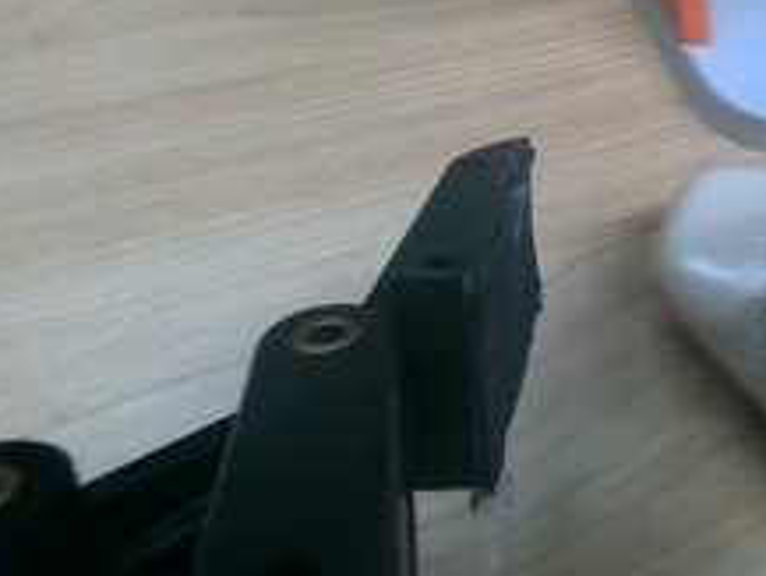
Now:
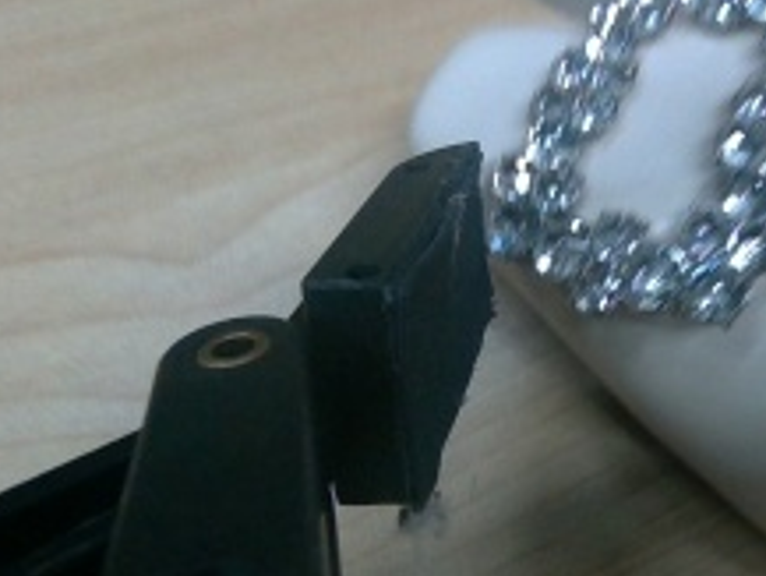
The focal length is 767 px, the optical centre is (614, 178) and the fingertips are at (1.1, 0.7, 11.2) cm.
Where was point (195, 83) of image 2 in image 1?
[409, 192]
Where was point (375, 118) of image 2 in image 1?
[577, 232]
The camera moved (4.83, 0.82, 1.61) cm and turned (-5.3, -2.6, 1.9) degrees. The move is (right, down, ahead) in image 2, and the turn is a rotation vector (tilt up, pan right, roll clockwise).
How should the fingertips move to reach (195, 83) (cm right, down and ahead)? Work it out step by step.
Same point in image 1: (409, 192)
Lens distortion: small
With the camera's turn undone = (409, 192) rotated by (5.3, 2.6, -1.9) degrees = (445, 127)
Disparity in x = 445 - 195 = 250 px
Pixels from centre = 445 - 614 = -169 px
Depth = (focal length · move right - pixels from centre · move ahead) / disparity = (767 · 4.83 - (-169) · 1.61) / 250 = (3704.61 - (-272.09)) / 250 = 3976.7 / 250 = 15.9 cm
Right of the camera = (x - centre x) · depth / focal length = (195 - 614) · 15.9 / 767 = -8.7 cm
Down from the camera = (y - centre y) · depth / focal length = (83 - 178) · 15.9 / 767 = -2.0 cm
Offset = (right, down, depth) - fingertips = (-8.7, -2.0, 15.9) - (1.1, 0.7, 11.2) = (-9.8, -2.7, 4.7) cm
Between the fingers? no
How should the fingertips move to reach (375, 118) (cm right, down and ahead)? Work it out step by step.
Same point in image 1: (577, 232)
Lens distortion: small
With the camera's turn undone = (577, 232) rotated by (5.3, 2.6, -1.9) degrees = (613, 162)
Disparity in x = 613 - 375 = 238 px
Pixels from centre = 613 - 614 = -1 px
Depth = (focal length · move right - pixels from centre · move ahead) / disparity = (767 · 4.83 - (-1) · 1.61) / 238 = (3704.61 - (-1.61)) / 238 = 3706.22 / 238 = 15.6 cm
Right of the camera = (x - centre x) · depth / focal length = (375 - 614) · 15.6 / 767 = -4.9 cm
Down from the camera = (y - centre y) · depth / focal length = (118 - 178) · 15.6 / 767 = -1.2 cm
Offset = (right, down, depth) - fingertips = (-4.9, -1.2, 15.6) - (1.1, 0.7, 11.2) = (-6.0, -1.9, 4.4) cm
Between the fingers? no
